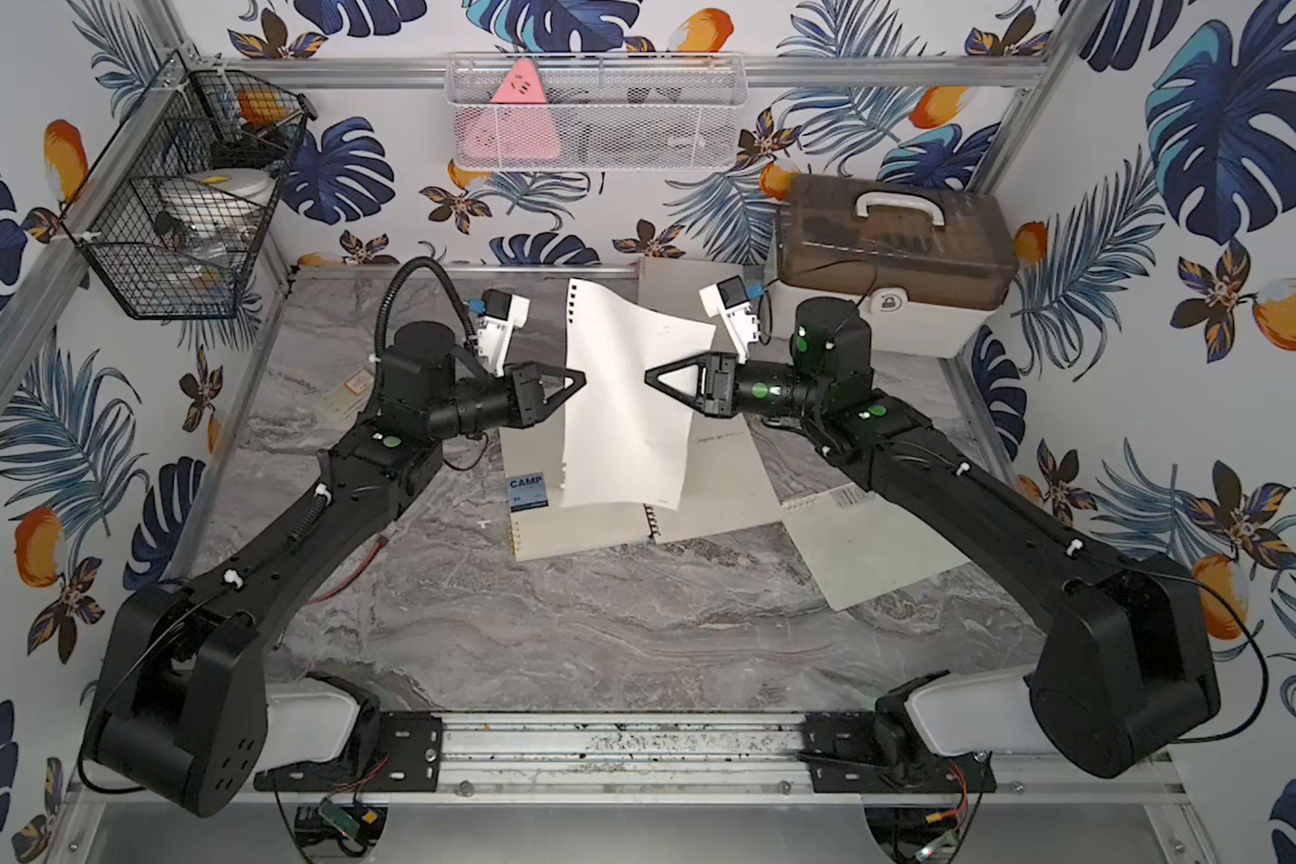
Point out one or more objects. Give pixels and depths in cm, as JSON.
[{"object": "black wire basket", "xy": [175, 218], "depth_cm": 83.6}, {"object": "pink triangle ruler", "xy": [498, 131], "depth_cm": 89.2}]
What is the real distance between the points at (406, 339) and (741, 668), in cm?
56.5
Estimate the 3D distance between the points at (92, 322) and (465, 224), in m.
0.589
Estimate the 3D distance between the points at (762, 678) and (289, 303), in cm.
96.7
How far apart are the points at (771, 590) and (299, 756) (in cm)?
57.5
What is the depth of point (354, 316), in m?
1.181
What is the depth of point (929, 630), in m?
0.850
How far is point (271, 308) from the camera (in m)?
1.248
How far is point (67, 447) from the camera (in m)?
0.745
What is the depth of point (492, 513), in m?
0.944
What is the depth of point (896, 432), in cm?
59.6
